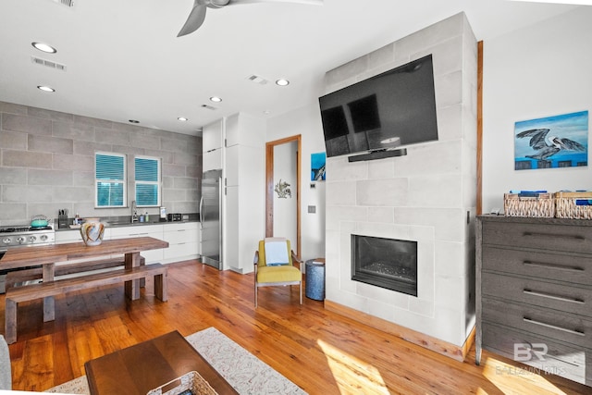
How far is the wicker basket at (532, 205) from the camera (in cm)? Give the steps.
Endpoints: (503, 205), (554, 205)
True span ≈ 37.8 cm
Span in the image = 554 - 503 = 51 px
Focal length ≈ 270 px
Depth = focal length · true span / span in the image = 270 · 37.8 / 51 = 200.1 cm
